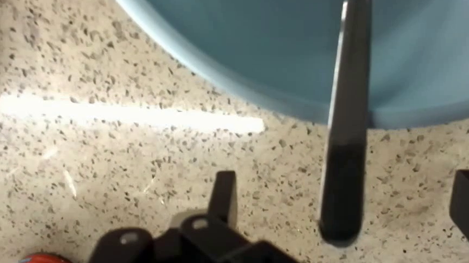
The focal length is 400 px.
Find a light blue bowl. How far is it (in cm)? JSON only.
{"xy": [248, 32], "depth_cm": 14.4}
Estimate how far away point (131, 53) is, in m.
0.204
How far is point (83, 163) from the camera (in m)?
0.238
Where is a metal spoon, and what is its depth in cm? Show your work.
Location: (352, 86)
Edges: (331, 96), (368, 99)
Apparent size = sqrt((368 - 331)^2 + (99 - 96)^2) = 37 px
Real size: about 1.1 cm
Distance = focal length * real size / apparent size = 400 * 1.1 / 37 = 11.9 cm
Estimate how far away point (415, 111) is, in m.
0.124
